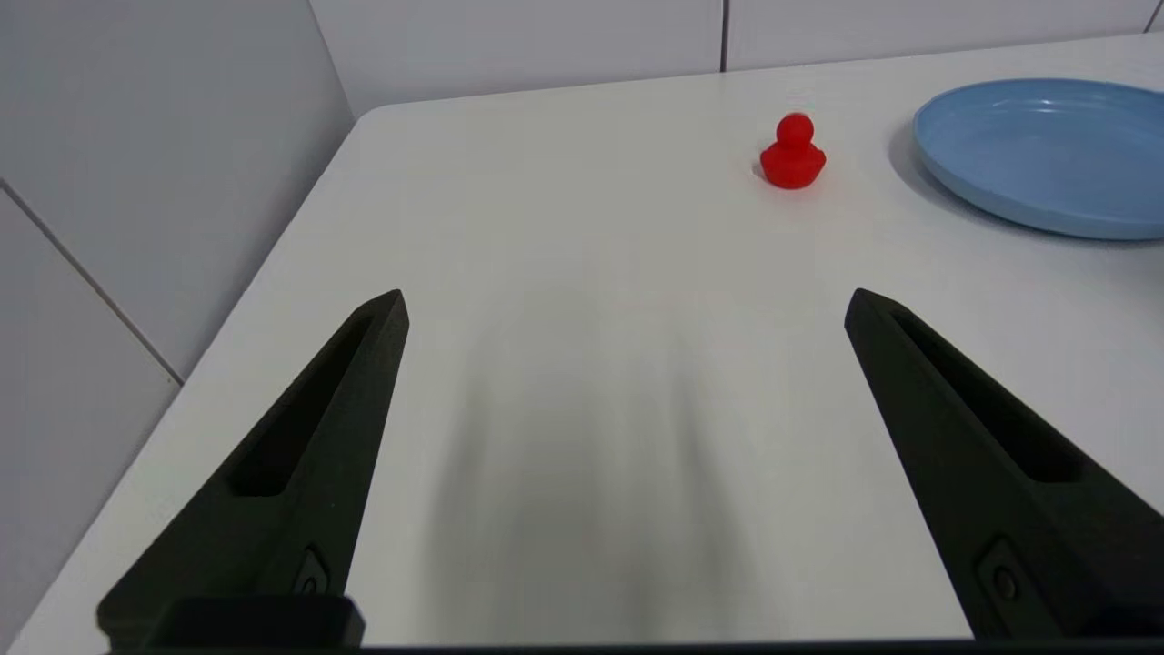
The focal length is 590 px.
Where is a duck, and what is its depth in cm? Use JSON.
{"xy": [793, 153], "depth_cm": 41.2}
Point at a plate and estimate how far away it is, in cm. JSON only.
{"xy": [1046, 156], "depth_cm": 41.6}
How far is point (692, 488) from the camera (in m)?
0.261
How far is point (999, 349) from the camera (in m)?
0.299
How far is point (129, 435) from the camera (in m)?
0.311
